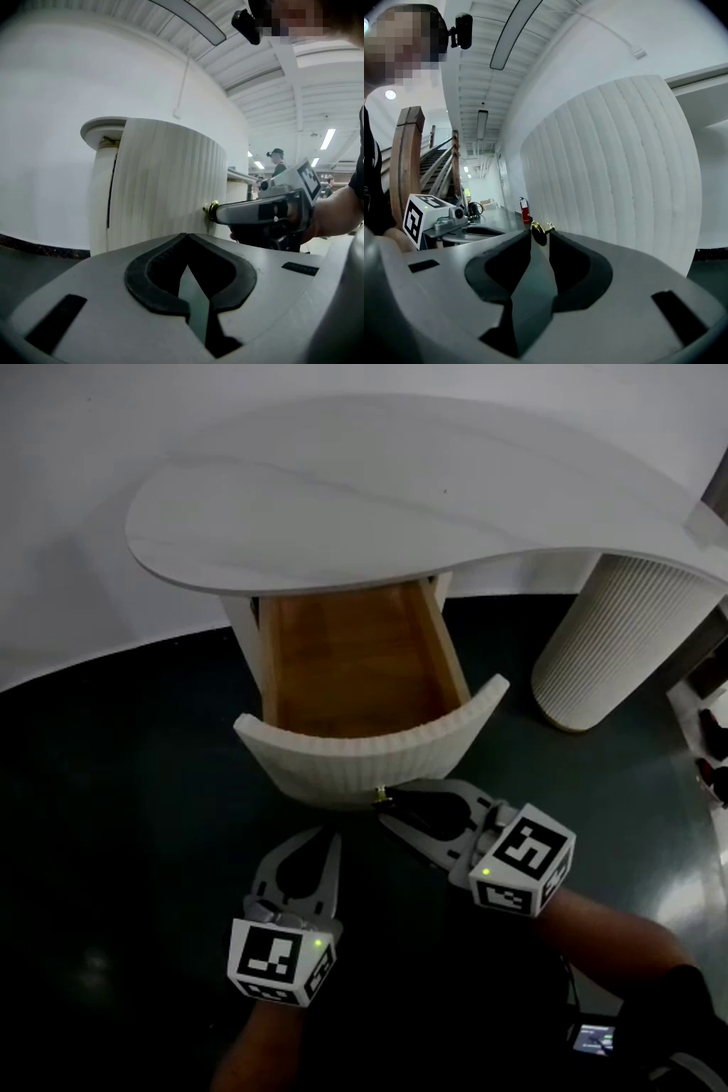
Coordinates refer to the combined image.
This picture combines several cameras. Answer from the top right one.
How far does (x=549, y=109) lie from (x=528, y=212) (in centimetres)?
171.3

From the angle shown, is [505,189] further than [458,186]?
Yes

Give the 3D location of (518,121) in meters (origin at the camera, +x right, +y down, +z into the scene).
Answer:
(-0.547, -1.232, 1.957)

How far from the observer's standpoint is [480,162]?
4048 mm

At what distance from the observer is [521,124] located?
73.72 inches

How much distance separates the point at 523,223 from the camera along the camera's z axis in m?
2.004

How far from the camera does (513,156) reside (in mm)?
2453

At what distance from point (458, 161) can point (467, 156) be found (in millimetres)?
1746

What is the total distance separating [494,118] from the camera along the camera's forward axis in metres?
2.647

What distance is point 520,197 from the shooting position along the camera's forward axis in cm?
241.1

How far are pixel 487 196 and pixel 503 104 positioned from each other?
11.717 feet

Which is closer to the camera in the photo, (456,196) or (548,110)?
(548,110)

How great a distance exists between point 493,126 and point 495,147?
988 mm

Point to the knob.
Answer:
(540,230)

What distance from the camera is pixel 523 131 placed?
1.835 meters

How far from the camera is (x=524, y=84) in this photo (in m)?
1.600

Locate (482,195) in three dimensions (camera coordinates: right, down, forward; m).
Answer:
(-2.747, 0.576, 4.202)

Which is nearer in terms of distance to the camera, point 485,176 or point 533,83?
point 533,83
